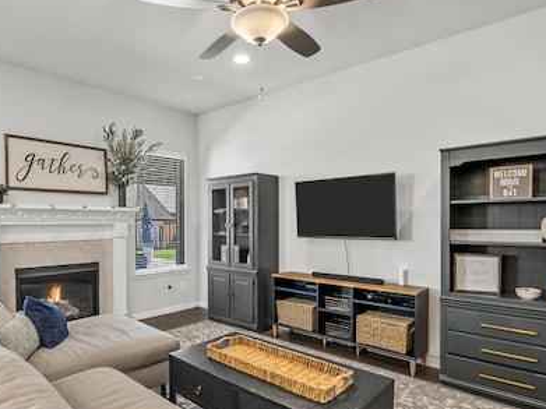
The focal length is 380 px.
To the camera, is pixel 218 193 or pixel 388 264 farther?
pixel 218 193

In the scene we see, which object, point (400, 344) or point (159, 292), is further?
point (159, 292)

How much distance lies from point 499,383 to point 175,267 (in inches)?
155

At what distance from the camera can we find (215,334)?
166 inches

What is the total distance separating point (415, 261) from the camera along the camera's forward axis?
12.5ft

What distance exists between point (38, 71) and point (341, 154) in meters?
3.40

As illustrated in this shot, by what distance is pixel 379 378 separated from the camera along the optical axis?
210 cm

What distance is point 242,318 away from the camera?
14.9ft

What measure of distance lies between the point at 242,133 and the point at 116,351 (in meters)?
3.51

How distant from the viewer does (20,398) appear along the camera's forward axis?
0.94 meters

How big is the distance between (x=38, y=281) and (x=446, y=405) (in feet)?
12.8

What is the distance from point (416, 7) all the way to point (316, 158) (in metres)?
1.79

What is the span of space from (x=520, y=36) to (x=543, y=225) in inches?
59.7

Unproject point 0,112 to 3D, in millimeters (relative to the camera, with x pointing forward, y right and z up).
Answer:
(3642, -2777, 936)

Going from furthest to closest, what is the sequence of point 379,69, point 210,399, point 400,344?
point 379,69 > point 400,344 > point 210,399

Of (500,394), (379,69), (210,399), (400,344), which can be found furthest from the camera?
(379,69)

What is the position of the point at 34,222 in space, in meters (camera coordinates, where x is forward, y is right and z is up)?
(3.71, -2.50, -0.19)

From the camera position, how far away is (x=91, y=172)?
4347 mm

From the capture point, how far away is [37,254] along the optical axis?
374cm

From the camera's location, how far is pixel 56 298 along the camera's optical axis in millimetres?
3914

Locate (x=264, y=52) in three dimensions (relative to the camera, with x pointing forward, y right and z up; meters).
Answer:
(3.80, -0.11, 1.45)

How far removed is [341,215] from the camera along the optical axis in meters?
4.08

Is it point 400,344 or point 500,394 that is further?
point 400,344
